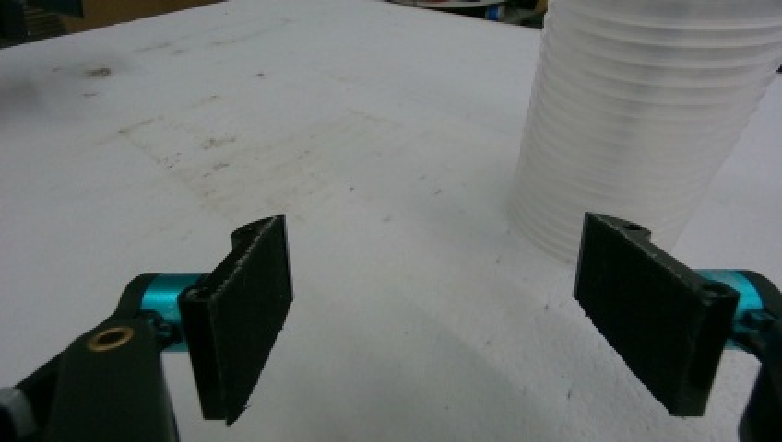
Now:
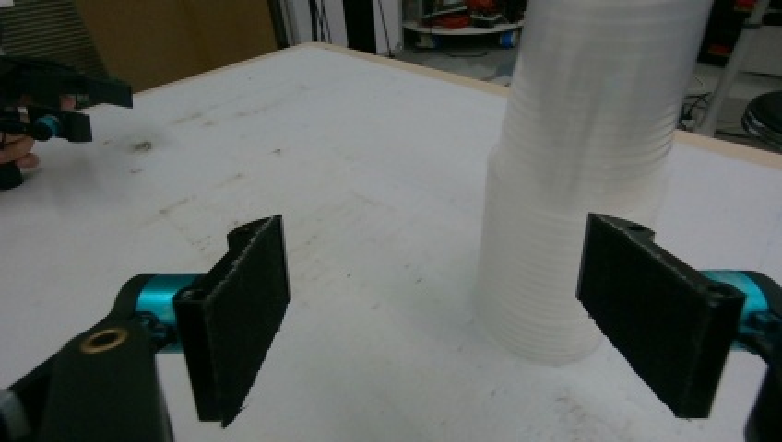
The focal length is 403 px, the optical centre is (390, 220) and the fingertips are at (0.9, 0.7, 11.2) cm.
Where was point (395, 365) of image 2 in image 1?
[419, 280]
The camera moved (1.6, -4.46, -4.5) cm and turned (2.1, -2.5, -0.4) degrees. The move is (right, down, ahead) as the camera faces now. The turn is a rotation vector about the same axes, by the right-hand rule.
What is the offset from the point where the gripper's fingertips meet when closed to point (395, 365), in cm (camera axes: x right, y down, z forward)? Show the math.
Same point in image 1: (419, 280)
Lens distortion: small
With the camera's turn undone = (419, 280) rotated by (-2.1, 2.5, 0.4) degrees = (437, 296)
Disparity in y = 296 - 365 = -69 px
Pixels from centre = 296 - 220 = 76 px
Depth = (focal length * move down - pixels from centre * move ahead) / disparity = (403 * (-4.46) - 76 * (-4.5)) / (-69) = (-1797.38 - (-342)) / (-69) = -1455.38 / (-69) = 21.1 cm
Right of the camera = (x - centre x) * depth / focal length = (395 - 390) * 21.1 / 403 = 0.3 cm
Down from the camera = (y - centre y) * depth / focal length = (365 - 220) * 21.1 / 403 = 7.6 cm
From the fingertips = (right, down, depth) - fingertips = (0.3, 7.6, 21.1) - (0.9, 0.7, 11.2) = (-0.6, 6.9, 9.9) cm
Would the fingertips close on that exact spot? no
